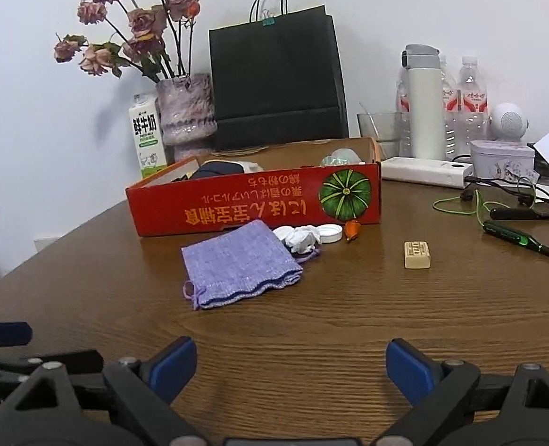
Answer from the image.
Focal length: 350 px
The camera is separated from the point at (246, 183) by 399 millimetres.
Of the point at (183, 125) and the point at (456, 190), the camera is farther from the point at (183, 125).
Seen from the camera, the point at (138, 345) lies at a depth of 237 millimetres.
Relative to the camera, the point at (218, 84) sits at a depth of 671 millimetres.
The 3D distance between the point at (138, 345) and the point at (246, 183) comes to 222 millimetres.
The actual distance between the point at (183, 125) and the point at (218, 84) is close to 115 millimetres.
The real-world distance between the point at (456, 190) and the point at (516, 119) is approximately 272 millimetres.
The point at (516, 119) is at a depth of 550 millimetres.
